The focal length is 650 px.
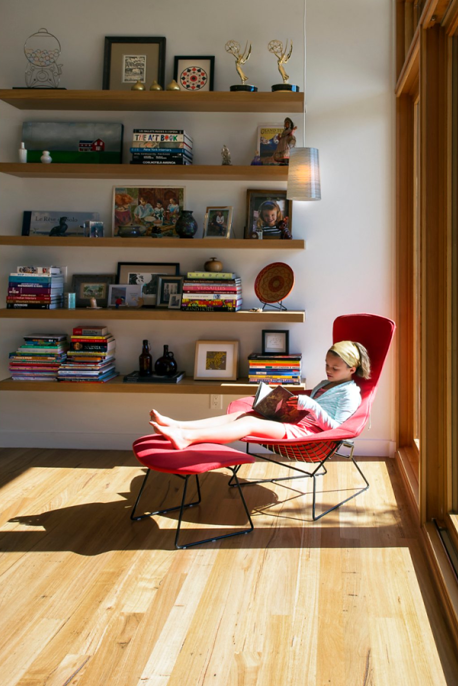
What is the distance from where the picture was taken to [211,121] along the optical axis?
4.34 m

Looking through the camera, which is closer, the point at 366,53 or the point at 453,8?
the point at 453,8

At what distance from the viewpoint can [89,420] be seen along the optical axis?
4.58 metres

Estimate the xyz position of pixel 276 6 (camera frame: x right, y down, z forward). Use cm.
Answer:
(32, -224, 418)

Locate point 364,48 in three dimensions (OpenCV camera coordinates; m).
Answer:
(0.89, -1.95, 4.15)

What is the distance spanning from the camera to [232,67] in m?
4.27

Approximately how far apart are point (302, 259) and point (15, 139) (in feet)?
7.03

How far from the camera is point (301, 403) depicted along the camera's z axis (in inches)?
133

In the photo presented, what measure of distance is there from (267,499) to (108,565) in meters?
1.05

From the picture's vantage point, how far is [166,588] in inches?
104

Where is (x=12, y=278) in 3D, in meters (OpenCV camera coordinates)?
(-1.44, -0.43, 4.42)

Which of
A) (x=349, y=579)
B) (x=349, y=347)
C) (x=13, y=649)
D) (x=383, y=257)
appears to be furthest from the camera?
(x=383, y=257)

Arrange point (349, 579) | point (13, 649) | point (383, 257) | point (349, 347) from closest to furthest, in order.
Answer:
point (13, 649) < point (349, 579) < point (349, 347) < point (383, 257)

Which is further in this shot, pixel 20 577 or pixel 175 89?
pixel 175 89

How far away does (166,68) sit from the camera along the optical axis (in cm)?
432

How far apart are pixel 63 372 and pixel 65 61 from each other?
6.90 ft

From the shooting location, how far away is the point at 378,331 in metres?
3.76

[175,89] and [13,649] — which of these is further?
[175,89]

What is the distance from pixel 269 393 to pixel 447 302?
1.12 m

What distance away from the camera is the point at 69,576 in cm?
273

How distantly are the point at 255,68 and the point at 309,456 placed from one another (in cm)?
261

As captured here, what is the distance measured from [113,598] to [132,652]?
1.17ft

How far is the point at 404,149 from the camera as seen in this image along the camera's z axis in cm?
413
